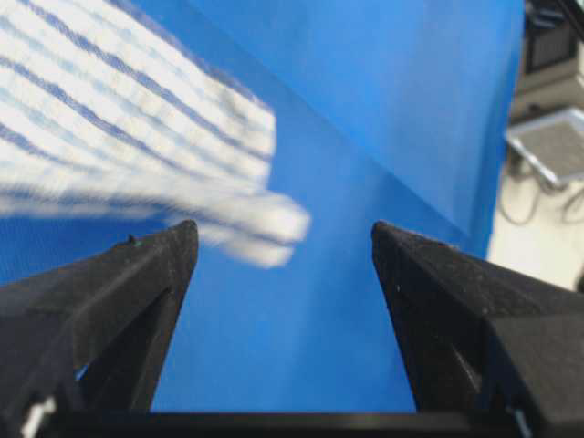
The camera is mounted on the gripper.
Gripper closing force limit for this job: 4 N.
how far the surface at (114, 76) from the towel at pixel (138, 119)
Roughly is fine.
The towel at pixel (138, 119) lies at a distance from the surface at (114, 76) of about 2 centimeters.

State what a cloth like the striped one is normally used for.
Drying or wiping things

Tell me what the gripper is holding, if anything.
The gripper isn't holding anything; its jaws are apart and empty.

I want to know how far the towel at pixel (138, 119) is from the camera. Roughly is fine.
The image puts the towel at pixel (138, 119) at a depth of 24 centimeters.

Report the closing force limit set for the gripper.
4 N

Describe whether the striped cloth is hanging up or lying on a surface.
The striped cloth is lying on the blue surface.

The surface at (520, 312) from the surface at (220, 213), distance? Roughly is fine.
Measured point to point, the surface at (520, 312) and the surface at (220, 213) are 18 centimeters apart.

